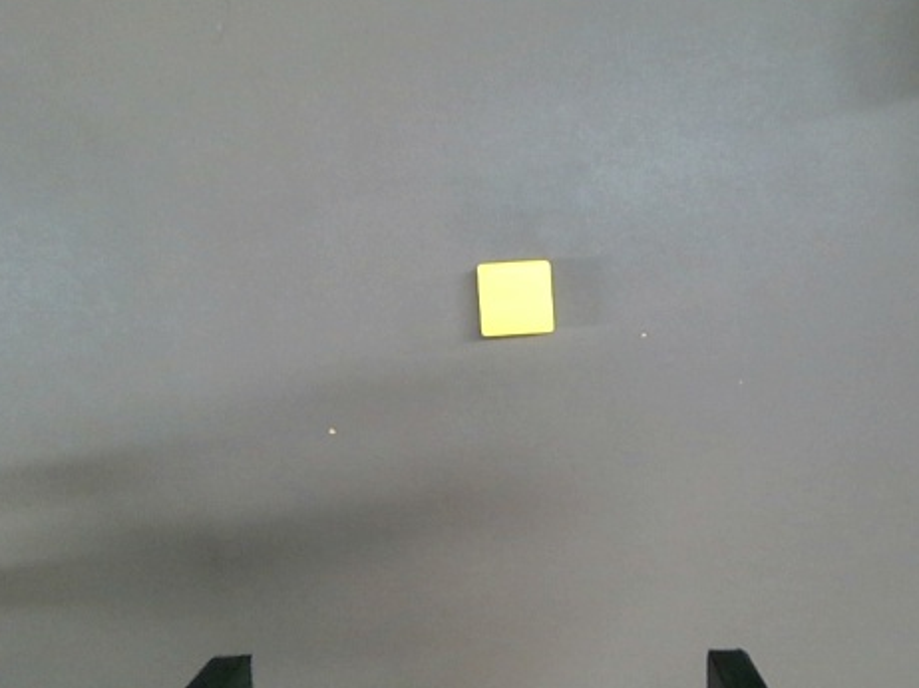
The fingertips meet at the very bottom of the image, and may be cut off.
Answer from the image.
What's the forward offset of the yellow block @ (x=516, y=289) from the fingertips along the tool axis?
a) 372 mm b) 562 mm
a
